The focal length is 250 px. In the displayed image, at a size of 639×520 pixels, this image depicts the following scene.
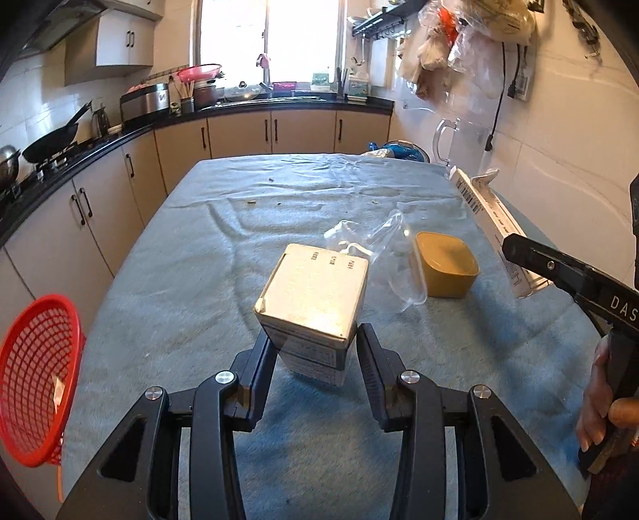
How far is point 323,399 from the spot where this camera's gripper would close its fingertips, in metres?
0.05

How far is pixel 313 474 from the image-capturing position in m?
0.10

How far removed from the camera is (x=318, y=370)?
0.11m

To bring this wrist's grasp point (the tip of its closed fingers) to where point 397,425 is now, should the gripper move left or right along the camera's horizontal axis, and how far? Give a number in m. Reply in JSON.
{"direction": "right", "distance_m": 0.026}

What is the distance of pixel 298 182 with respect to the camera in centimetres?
37.8

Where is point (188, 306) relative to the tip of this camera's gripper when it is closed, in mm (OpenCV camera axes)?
(-106, -2, 50)

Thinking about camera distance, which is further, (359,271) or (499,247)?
(499,247)

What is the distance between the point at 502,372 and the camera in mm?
143

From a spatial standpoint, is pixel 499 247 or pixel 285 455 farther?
pixel 499 247

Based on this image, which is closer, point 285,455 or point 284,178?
point 285,455

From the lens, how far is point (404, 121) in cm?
108.7

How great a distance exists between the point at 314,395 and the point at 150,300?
0.16 meters

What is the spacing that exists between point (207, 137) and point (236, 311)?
1367 mm

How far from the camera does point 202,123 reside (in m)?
1.10

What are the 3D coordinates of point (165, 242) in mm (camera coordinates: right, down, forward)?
(-175, -28, 243)

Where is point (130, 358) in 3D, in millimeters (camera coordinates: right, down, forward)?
(-141, 69, 135)

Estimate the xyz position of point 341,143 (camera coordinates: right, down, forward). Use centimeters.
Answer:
(13.8, -72.1, 130.4)

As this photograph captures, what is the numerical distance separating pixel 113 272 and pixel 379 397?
1169 mm

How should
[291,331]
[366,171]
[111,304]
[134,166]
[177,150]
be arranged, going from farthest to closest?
[177,150]
[134,166]
[366,171]
[111,304]
[291,331]

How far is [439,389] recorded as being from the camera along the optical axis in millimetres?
68

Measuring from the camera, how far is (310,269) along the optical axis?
0.09 m

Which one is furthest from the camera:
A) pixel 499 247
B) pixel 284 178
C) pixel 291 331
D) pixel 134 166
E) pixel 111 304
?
pixel 134 166

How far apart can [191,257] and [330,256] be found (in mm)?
189

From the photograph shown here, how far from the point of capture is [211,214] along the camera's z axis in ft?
0.96

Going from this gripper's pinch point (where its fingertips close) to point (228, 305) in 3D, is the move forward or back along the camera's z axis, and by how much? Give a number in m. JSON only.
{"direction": "forward", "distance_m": 0.055}

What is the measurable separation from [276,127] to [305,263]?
4.494 ft

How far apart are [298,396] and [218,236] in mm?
192
